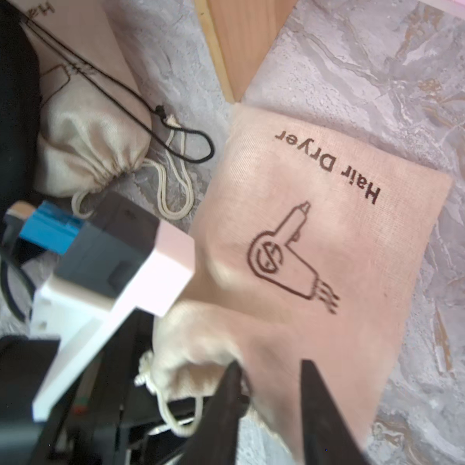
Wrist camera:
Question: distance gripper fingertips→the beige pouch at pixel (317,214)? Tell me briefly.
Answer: About 6.8 inches straight-line.

